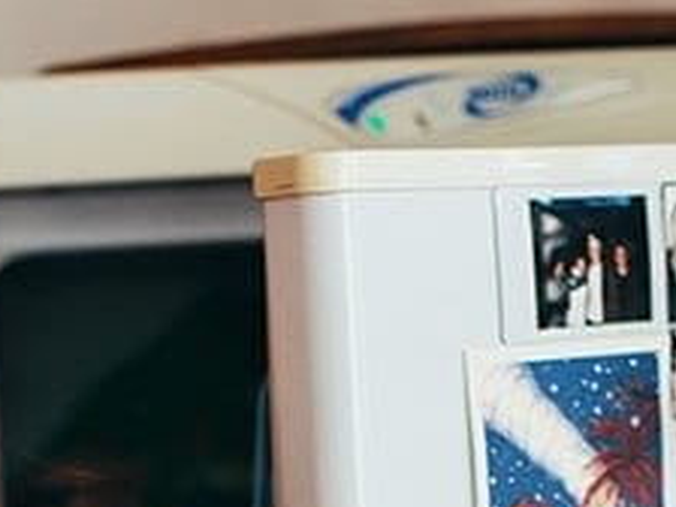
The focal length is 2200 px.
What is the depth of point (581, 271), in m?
0.937
